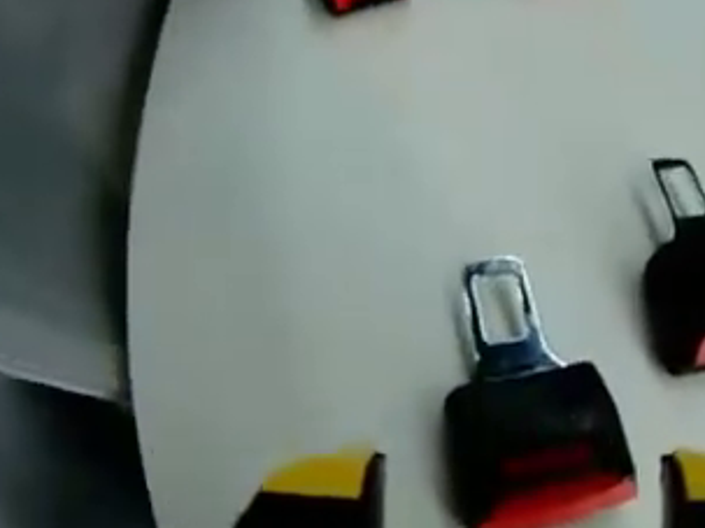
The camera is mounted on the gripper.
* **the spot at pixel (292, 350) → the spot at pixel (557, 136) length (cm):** 14.0
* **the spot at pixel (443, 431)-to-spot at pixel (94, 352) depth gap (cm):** 3.1
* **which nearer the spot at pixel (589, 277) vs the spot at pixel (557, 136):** spot at pixel (589, 277)
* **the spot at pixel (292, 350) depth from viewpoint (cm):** 17.0
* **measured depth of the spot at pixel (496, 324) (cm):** 16.1
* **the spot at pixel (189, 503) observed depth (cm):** 15.2
